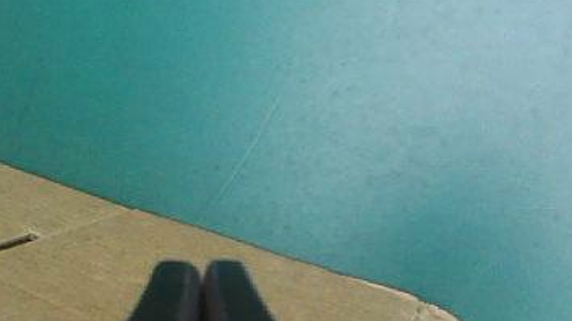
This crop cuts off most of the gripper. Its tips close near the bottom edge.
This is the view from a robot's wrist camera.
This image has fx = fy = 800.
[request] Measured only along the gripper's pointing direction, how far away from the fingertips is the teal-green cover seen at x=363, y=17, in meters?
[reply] About 0.147 meters, forward only.
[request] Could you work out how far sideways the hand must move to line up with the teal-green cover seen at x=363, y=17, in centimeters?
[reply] 5.3 centimeters to the right, more or less.
